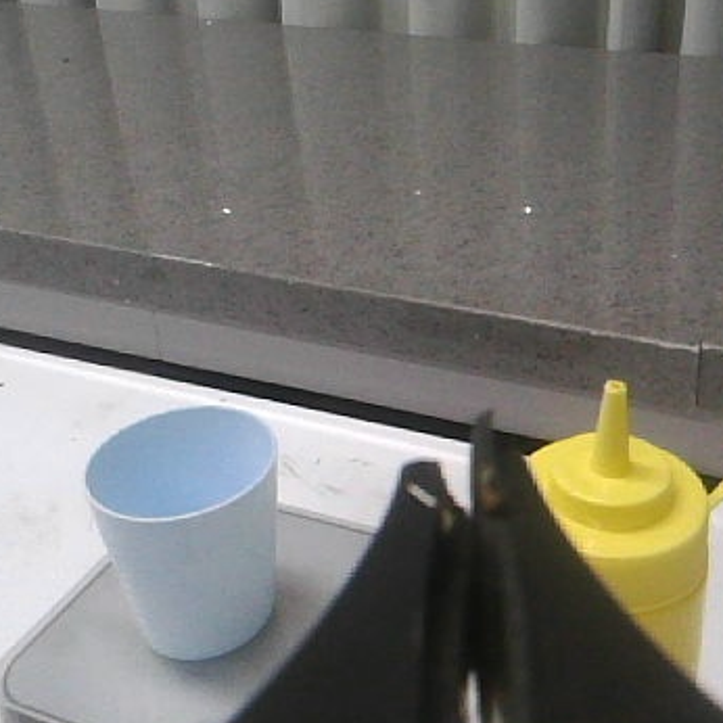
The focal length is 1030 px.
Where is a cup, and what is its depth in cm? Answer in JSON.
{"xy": [182, 485], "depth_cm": 43.7}
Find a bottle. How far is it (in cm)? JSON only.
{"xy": [627, 502], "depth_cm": 30.4}
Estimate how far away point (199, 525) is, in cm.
38.3
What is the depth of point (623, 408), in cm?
31.0
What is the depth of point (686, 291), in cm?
60.0
